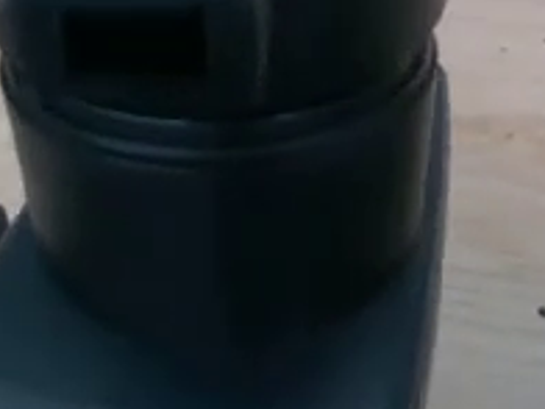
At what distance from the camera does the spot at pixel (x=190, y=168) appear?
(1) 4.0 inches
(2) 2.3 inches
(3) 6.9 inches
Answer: (2) 2.3 inches
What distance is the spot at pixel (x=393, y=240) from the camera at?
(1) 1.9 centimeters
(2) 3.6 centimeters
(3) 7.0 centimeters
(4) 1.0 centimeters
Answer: (3) 7.0 centimeters
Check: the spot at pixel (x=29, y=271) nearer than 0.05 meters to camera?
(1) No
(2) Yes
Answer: (1) No
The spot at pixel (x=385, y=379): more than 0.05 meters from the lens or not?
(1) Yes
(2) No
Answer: (1) Yes
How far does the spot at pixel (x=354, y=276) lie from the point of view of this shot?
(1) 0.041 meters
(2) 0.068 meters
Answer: (2) 0.068 meters
